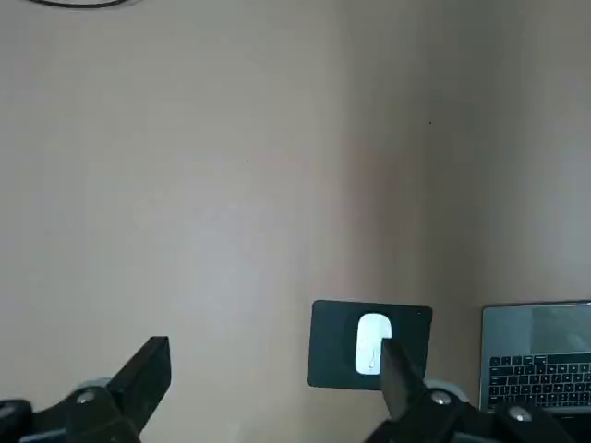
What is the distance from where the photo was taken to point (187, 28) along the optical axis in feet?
1.810

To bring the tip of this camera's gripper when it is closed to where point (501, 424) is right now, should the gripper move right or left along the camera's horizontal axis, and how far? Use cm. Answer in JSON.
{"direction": "right", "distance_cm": 5.9}

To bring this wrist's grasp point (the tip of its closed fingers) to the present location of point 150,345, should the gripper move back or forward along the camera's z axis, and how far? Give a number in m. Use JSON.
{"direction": "back", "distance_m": 0.027}

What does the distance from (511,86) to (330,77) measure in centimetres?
28.6

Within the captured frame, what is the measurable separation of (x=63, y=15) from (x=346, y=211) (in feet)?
1.769

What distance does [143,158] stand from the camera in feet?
1.908

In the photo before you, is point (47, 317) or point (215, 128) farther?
point (47, 317)

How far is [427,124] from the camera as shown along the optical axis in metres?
0.571

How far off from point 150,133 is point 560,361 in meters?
0.802

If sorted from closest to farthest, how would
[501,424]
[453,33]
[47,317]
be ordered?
[501,424] < [453,33] < [47,317]

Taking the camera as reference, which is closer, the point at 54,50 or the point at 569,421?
the point at 54,50

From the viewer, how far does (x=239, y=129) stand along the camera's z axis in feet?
1.884

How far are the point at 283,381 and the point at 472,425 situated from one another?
23.51 inches

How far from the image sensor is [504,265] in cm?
60.4

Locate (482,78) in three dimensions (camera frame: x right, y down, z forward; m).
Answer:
(0.292, -0.233, 0.560)

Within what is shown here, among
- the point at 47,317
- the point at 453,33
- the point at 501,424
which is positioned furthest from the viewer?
the point at 47,317

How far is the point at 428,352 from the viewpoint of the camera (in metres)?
0.629

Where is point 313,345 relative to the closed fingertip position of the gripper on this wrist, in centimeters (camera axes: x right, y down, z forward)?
(3.7, 15.9, 47.3)

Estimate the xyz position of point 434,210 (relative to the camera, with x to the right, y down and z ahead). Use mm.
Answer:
(227, -26, 592)

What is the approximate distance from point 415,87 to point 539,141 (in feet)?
0.728

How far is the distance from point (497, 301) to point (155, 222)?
598 mm

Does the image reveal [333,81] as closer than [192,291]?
Yes

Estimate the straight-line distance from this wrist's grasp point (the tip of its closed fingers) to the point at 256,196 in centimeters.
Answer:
44.9

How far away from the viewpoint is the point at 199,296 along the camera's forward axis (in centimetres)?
61.6

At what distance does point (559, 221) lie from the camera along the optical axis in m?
0.593

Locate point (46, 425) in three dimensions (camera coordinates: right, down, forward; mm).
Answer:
(-66, 52, 93)

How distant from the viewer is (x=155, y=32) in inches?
21.77
